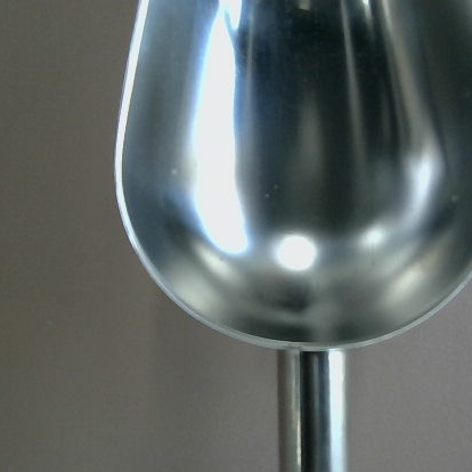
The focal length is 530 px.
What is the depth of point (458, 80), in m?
0.14
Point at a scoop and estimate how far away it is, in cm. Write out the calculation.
Position in the image: (312, 147)
Endpoints: (151, 273), (471, 273)
Apparent span = 471 - 151 = 320 px
Physical span ≈ 7.7 cm
Distance = focal length * physical span / apparent span = 530 * 7.7 / 320 = 12.8 cm
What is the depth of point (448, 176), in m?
0.14
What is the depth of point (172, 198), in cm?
13.0
